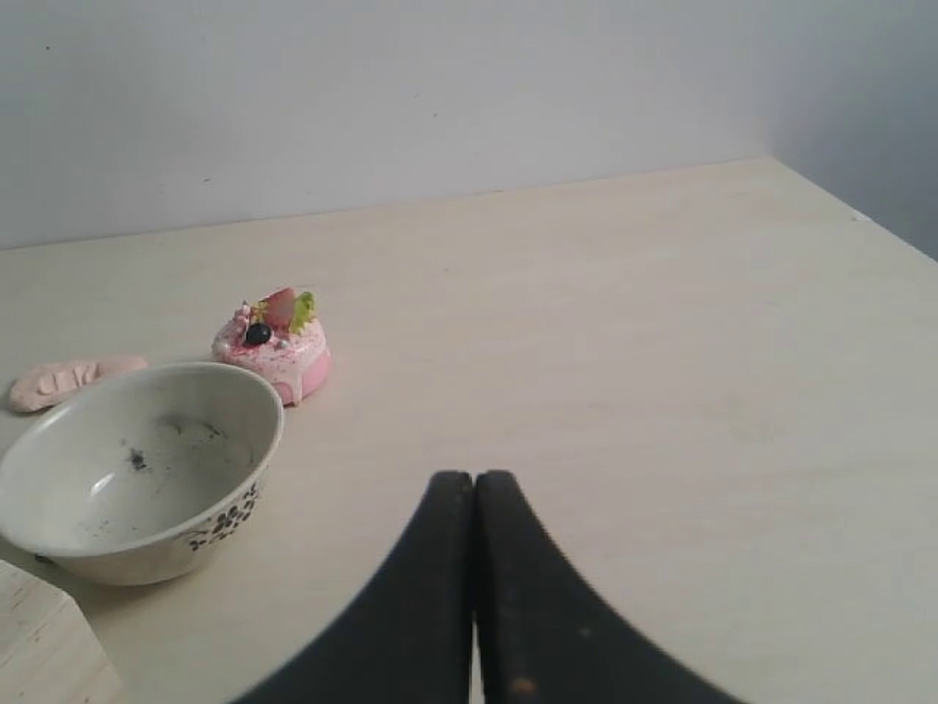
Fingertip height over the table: 176 millimetres
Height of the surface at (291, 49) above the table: 145 millimetres
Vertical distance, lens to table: 269 millimetres
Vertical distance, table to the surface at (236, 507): 40 millimetres
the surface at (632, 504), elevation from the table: 0 millimetres
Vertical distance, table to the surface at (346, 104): 96 millimetres
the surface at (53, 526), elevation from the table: 26 millimetres
